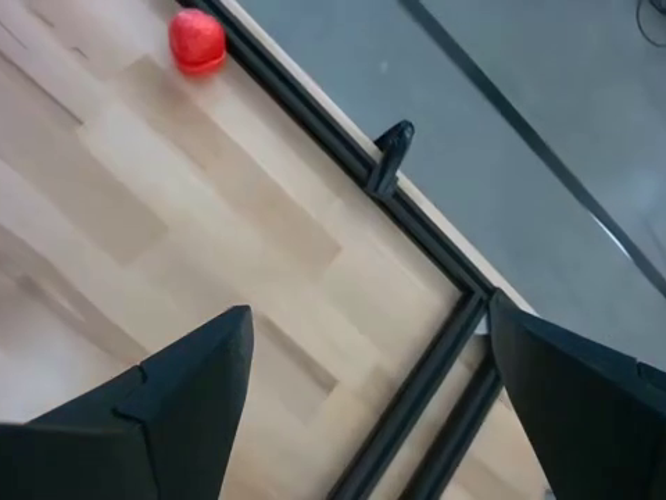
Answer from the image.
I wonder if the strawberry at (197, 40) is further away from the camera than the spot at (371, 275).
No.
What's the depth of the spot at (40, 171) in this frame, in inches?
12.6
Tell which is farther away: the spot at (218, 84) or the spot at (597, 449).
spot at (218, 84)
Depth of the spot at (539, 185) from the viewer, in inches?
65.6
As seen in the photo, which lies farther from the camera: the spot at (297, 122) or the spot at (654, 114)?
spot at (654, 114)
